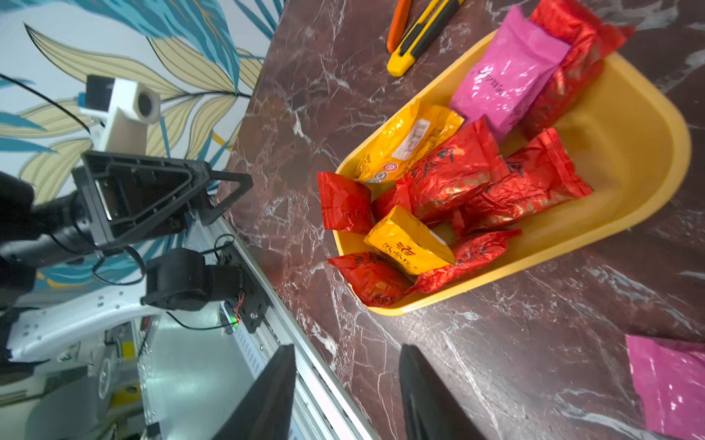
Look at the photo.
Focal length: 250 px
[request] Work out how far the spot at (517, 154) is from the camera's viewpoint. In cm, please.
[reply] approximately 20.6cm
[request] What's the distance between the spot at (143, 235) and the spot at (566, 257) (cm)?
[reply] approximately 33.8cm
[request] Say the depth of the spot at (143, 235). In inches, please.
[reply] approximately 7.5in
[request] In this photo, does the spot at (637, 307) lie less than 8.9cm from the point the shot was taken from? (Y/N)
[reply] N
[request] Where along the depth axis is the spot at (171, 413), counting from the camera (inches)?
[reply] approximately 23.8in
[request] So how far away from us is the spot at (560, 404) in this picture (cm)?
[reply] approximately 19.2cm
